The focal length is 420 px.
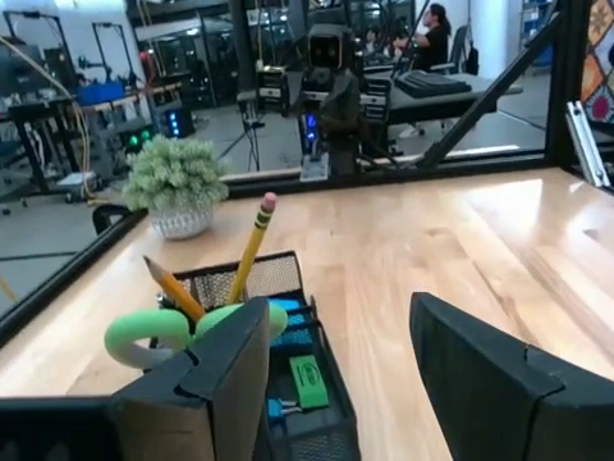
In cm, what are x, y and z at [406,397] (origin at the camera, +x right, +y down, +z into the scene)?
(7.1, 12.0, 29.6)

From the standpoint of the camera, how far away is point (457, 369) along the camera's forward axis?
3.14 inches

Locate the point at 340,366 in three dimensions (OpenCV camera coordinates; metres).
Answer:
(0.027, 0.110, 0.333)

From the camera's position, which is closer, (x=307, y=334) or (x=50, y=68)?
(x=307, y=334)

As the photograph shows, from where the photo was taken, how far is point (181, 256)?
56.8 cm

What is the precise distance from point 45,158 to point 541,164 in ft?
16.740

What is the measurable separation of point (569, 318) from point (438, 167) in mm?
431

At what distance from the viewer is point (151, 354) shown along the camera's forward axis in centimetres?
16.1

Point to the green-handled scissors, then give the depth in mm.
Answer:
[161,332], 153 mm

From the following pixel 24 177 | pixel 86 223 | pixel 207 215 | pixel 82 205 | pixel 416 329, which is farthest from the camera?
pixel 24 177

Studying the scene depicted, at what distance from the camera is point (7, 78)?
3808 millimetres

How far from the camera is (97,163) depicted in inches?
184.02

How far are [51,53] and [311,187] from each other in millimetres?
4969

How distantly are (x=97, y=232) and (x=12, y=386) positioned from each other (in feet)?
1.308

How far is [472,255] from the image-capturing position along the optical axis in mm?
472

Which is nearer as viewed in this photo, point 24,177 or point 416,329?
point 416,329

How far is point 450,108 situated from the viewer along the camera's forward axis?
45.78 inches

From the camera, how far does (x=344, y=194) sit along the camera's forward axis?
28.56 inches
